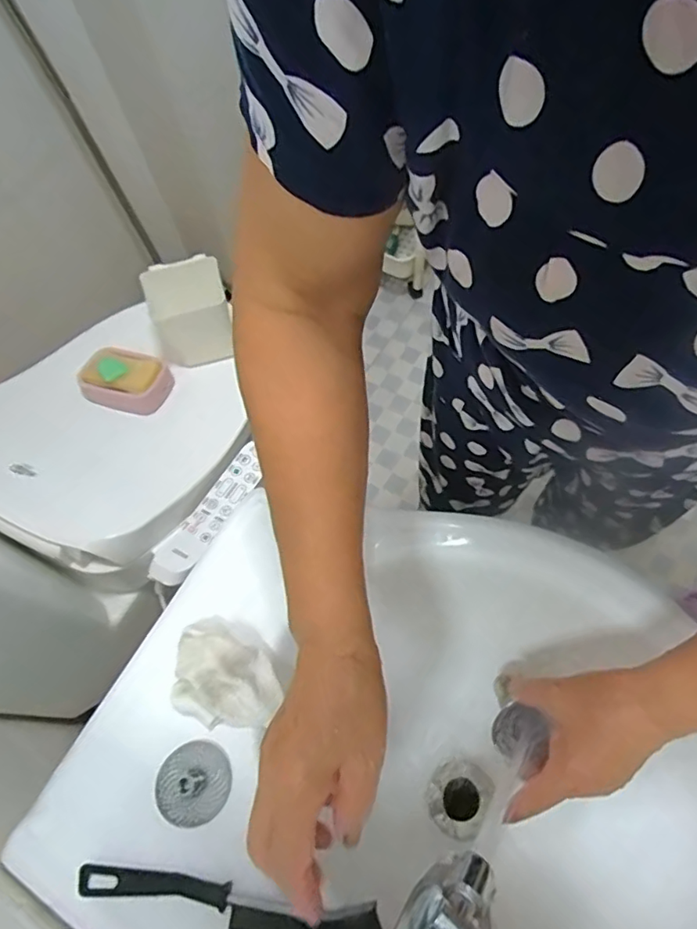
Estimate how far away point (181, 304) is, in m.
0.796
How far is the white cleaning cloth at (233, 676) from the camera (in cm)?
41.6
